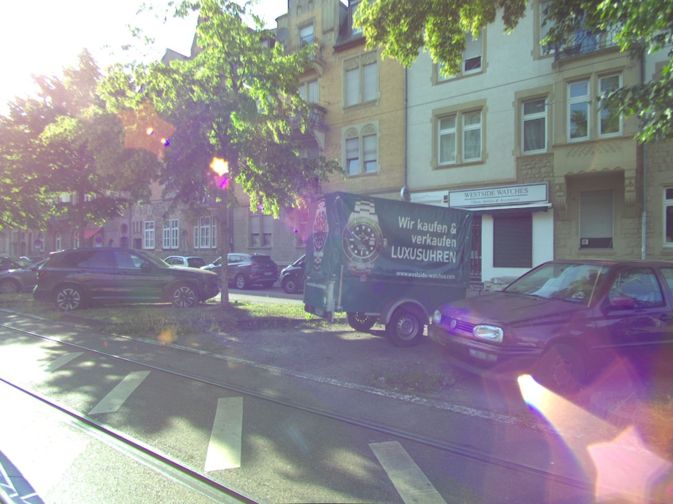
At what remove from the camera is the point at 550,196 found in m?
15.7

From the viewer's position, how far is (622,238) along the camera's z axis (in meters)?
14.4

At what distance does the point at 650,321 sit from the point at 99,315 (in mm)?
10142

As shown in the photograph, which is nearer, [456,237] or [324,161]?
[456,237]

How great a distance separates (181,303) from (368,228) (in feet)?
22.5

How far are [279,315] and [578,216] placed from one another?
38.8 ft

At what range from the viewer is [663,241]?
13782 mm

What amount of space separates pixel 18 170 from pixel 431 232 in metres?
11.7

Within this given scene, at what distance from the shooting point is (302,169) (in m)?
8.70

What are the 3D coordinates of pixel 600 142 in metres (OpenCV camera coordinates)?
(8.63, -3.49, 13.92)

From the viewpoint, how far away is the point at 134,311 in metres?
9.91

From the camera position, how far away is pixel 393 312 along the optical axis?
6.30 metres

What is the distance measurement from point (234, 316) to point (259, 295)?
8.22 m

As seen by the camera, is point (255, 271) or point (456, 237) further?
point (255, 271)

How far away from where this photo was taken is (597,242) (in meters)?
15.0

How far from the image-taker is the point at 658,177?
1387cm

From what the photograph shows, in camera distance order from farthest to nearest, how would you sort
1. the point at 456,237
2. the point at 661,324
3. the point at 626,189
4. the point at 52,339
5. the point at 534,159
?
1. the point at 534,159
2. the point at 626,189
3. the point at 52,339
4. the point at 456,237
5. the point at 661,324

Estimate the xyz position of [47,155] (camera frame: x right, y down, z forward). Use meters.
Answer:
(-8.66, -2.83, 12.39)

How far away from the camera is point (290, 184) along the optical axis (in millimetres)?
9717

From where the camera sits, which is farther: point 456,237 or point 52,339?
point 52,339

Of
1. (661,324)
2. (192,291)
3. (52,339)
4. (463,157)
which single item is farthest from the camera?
(463,157)

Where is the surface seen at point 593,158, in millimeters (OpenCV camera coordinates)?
(8460, -2995, 13999)

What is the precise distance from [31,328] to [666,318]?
35.5ft
